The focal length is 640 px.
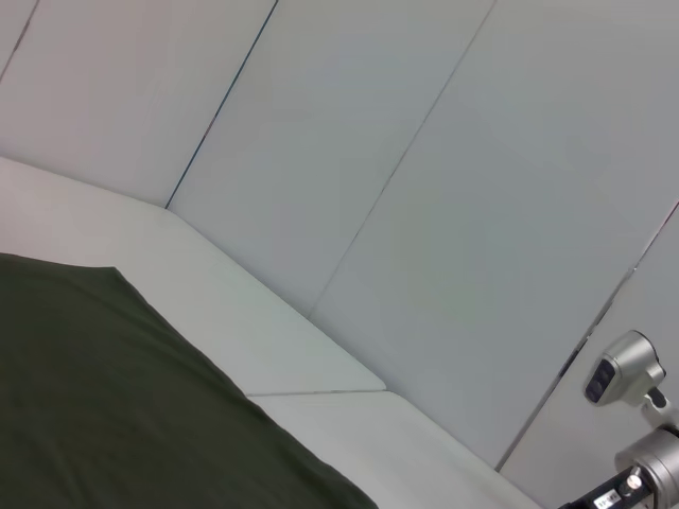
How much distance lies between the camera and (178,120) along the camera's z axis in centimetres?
115.2

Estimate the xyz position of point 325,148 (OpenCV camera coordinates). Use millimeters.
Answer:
(-12, -186, 1091)

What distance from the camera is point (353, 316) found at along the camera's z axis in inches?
40.90

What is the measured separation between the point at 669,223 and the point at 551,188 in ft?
0.51

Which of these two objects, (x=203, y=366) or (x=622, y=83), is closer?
(x=203, y=366)

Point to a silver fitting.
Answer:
[626,371]

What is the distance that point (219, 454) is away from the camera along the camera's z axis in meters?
0.53

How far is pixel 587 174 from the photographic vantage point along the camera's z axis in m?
0.88

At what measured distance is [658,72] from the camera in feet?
2.80

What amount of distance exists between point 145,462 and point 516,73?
75.4 centimetres

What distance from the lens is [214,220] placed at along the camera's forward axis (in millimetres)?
1192

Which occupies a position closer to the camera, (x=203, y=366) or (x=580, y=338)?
(x=203, y=366)

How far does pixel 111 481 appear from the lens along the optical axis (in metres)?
0.42

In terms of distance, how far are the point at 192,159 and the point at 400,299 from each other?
0.50 metres

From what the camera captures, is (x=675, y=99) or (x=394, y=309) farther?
(x=394, y=309)

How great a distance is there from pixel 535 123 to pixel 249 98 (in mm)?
513

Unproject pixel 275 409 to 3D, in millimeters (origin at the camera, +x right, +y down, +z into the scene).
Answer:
(-59, 157, 672)

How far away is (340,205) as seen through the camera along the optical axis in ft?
3.51
